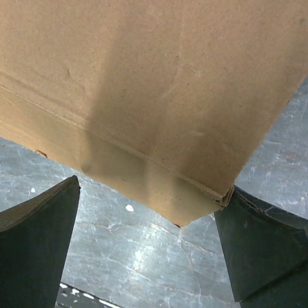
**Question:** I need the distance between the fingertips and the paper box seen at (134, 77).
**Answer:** About 0.072 metres straight-line.

